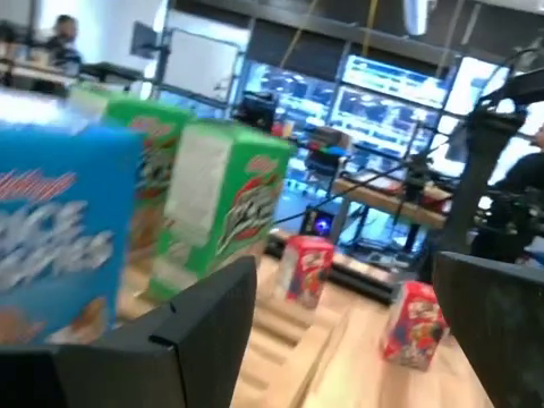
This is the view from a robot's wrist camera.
fingertip distance (the green cereal box at (159, 119)) - 20 centimeters
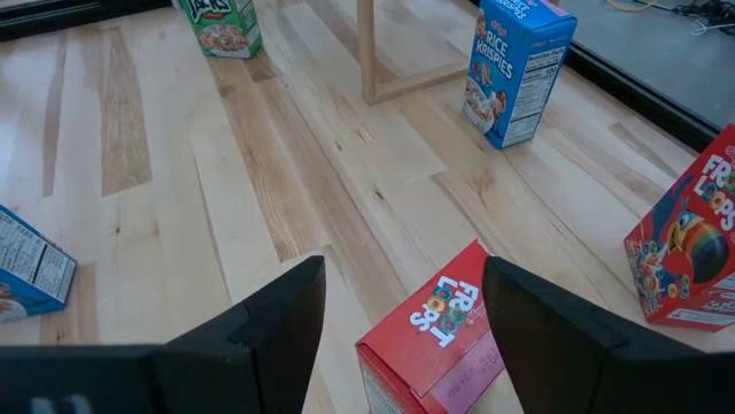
fingertip distance (the red box at (680, 242)) - 23 centimeters
